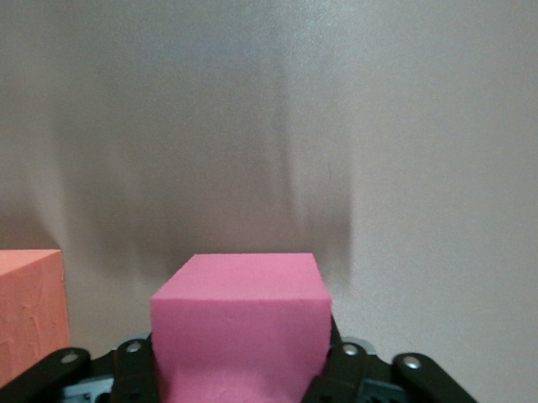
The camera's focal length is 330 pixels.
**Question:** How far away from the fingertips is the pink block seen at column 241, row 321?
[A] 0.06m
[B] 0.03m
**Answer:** A

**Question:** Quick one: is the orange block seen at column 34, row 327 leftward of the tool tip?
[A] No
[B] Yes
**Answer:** B

